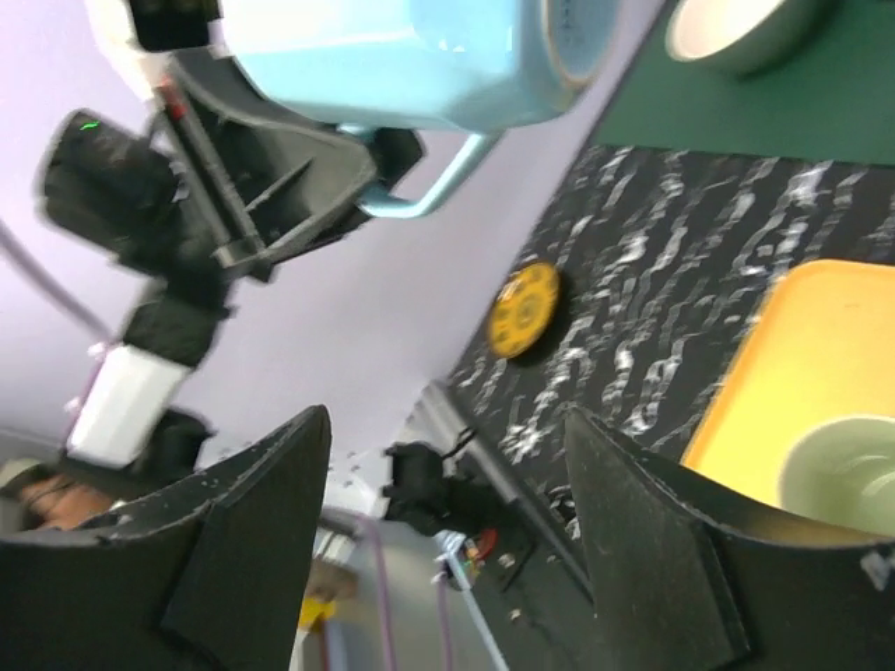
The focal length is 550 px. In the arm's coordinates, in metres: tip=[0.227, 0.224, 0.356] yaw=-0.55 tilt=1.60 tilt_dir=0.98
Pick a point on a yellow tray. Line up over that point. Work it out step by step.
Yellow tray: at (815, 362)
Where the gripper would land: right of the picture
Offset right in the picture ≈ 0.014 m, ignoring height (the point only appears left of the landing spot because of the viewpoint)
Offset up in the picture ≈ 0.181 m
Picture right, in the arm's axes = (cos(yaw), sin(yaw)) = (cos(-0.55), sin(-0.55)) = (0.853, -0.523)
Picture up, in the arm's axes = (-sin(yaw), cos(yaw)) = (0.523, 0.853)
Move = offset right × picture right + offset up × picture up = 0.014 × (0.853, -0.523) + 0.181 × (0.523, 0.853) = (0.107, 0.147) m
Goal = tip + move = (0.227, 0.224) + (0.107, 0.147) = (0.334, 0.371) m
Distance to move = √(0.107² + 0.147²) = 0.182 m
Lined up already (within 0.02 m)? 0.182 ≥ 0.02, so no
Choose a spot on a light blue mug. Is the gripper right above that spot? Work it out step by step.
Light blue mug: at (483, 69)
Where the gripper would land: right of the picture
Offset right in the picture ≈ 0.061 m, ignoring height (the point only appears left of the landing spot because of the viewpoint)
Offset up in the picture ≈ 0.059 m
Picture right, in the arm's axes = (cos(yaw), sin(yaw)) = (cos(-0.55), sin(-0.55)) = (0.853, -0.523)
Picture up, in the arm's axes = (-sin(yaw), cos(yaw)) = (0.523, 0.853)
Move = offset right × picture right + offset up × picture up = 0.061 × (0.853, -0.523) + 0.059 × (0.523, 0.853) = (0.083, 0.018) m
Goal = tip + move = (0.227, 0.224) + (0.083, 0.018) = (0.310, 0.242) m
Distance to move = √(0.083² + 0.018²) = 0.085 m
Lined up (within 0.02 m)? 0.085 ≥ 0.02, so no
